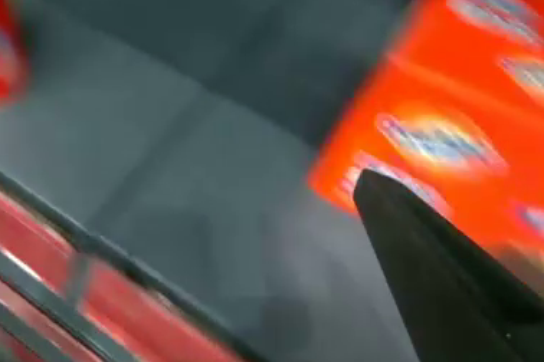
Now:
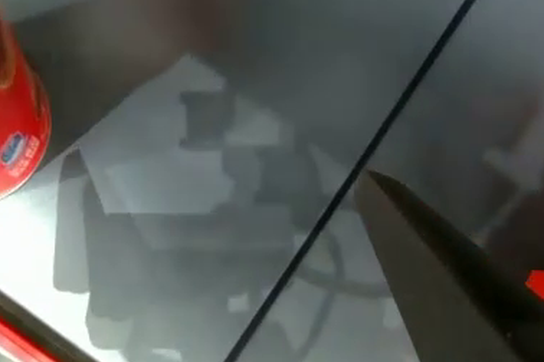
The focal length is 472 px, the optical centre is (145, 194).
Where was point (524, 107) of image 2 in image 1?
[339, 70]
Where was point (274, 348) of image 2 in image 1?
[162, 198]
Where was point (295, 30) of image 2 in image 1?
[185, 32]
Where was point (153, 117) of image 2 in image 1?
[90, 71]
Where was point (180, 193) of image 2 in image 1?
[104, 110]
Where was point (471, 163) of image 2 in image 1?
[305, 99]
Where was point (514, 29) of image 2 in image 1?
[328, 32]
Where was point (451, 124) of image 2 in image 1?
[289, 78]
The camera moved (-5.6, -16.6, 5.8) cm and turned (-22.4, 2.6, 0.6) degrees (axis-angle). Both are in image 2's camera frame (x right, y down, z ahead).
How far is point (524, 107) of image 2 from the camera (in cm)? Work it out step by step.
Same point in image 1: (339, 70)
Lens distortion: small
With the camera's turn undone = (339, 70) rotated by (22.4, -2.6, -0.6) degrees = (349, -160)
Disparity in y = -160 - 107 = -267 px
Pixels from centre = -160 - 194 = -354 px
Depth = (focal length * move down - pixels from centre * move ahead) / disparity = (472 * (-16.6) - (-354) * 5.8) / (-267) = (-7835.2 - (-2053.2)) / (-267) = -5782 / (-267) = 21.7 cm
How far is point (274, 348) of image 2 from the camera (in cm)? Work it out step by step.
Same point in image 1: (162, 198)
Lens distortion: small
With the camera's turn undone = (162, 198) rotated by (22.4, -2.6, -0.6) degrees = (140, 4)
Disparity in y = 4 - 348 = -344 px
Pixels from centre = 4 - 194 = -190 px
Depth = (focal length * move down - pixels from centre * move ahead) / disparity = (472 * (-16.6) - (-190) * 5.8) / (-344) = (-7835.2 - (-1102)) / (-344) = -6733.2 / (-344) = 19.6 cm
